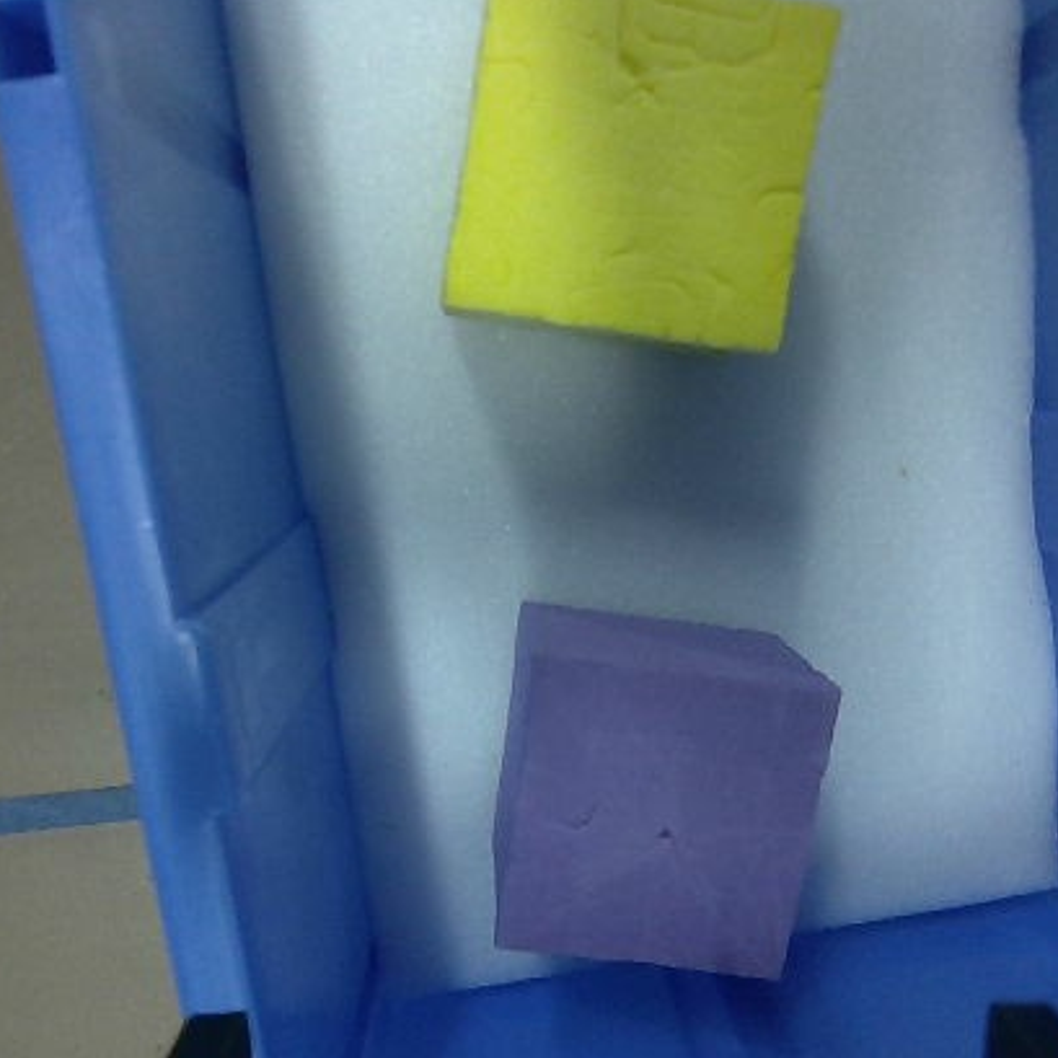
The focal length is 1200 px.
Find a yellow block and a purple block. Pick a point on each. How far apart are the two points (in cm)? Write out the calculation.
Yellow block: at (640, 153), depth ≈ 21.2 cm
Purple block: at (663, 790), depth ≈ 22.6 cm
Offset in the image plane ≈ 11.5 cm
Depth offset = 22.6 - 21.2 = 1.4 cm
Straight-line distance = sqrt(offset in the image plane^2 + depth offset^2) = sqrt(11.5^2 + 1.4^2) = 11.6 cm
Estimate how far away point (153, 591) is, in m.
0.179
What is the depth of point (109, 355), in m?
0.174
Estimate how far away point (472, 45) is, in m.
0.262
